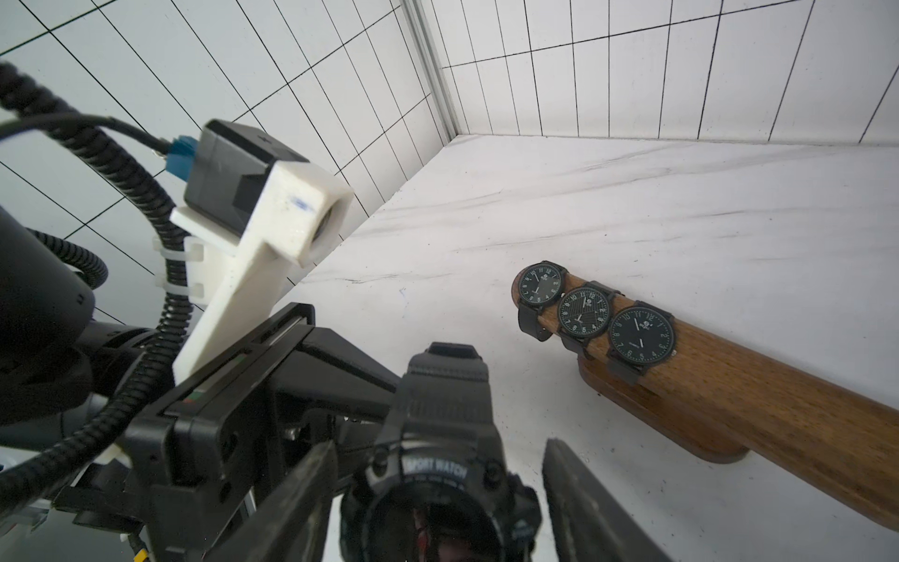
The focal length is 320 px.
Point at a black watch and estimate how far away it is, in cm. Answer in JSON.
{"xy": [585, 305], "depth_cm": 25.5}
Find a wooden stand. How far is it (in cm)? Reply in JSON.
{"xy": [722, 399], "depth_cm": 19.2}
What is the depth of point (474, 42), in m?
0.63
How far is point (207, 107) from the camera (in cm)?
50.3
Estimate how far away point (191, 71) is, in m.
0.48
